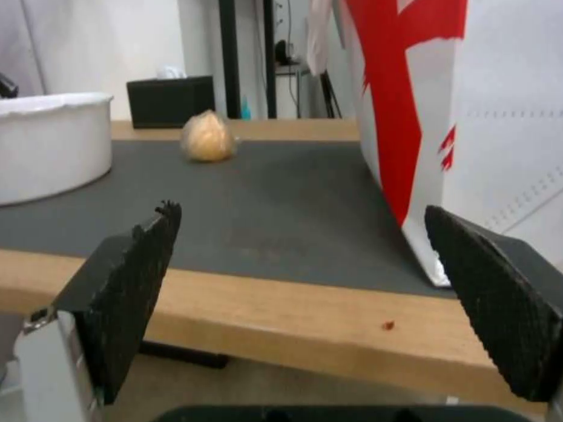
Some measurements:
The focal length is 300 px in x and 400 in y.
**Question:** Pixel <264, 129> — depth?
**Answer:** 750 mm

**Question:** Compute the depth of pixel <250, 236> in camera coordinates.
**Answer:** 326 mm

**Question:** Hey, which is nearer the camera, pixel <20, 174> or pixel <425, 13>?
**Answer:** Pixel <425, 13>

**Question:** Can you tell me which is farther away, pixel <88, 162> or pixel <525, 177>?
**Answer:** Pixel <88, 162>

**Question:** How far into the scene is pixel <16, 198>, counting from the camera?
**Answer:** 400 mm

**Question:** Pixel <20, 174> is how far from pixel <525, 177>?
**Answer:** 555 mm

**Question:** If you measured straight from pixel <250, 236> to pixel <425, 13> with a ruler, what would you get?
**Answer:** 220 mm

